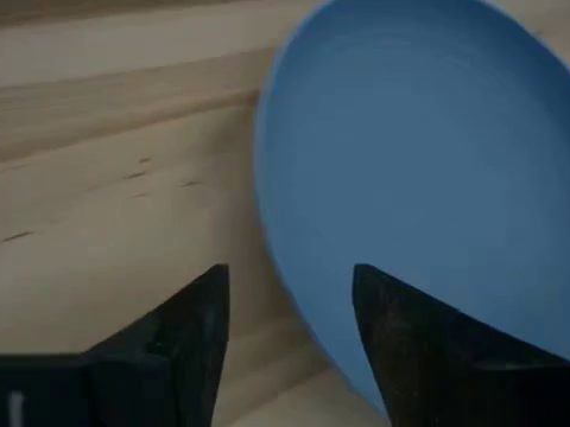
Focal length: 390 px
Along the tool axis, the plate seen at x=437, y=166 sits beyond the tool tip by 8.2 cm.
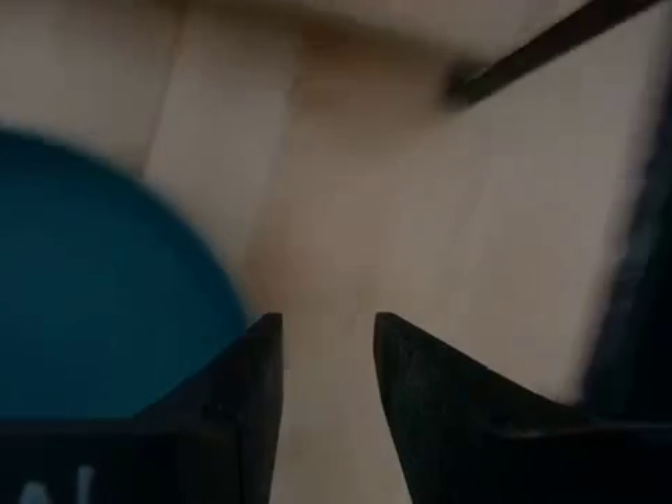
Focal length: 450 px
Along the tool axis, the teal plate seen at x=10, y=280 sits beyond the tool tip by 5.7 cm.
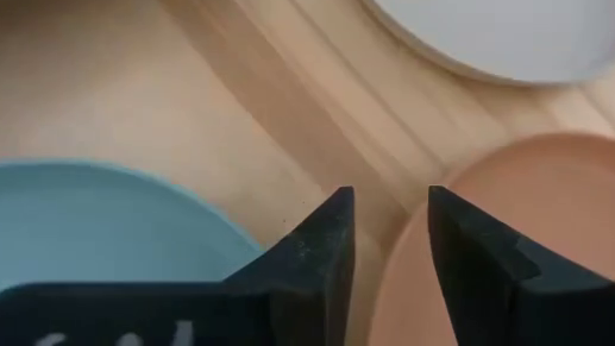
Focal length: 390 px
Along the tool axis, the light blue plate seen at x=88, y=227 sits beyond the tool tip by 2.4 cm.
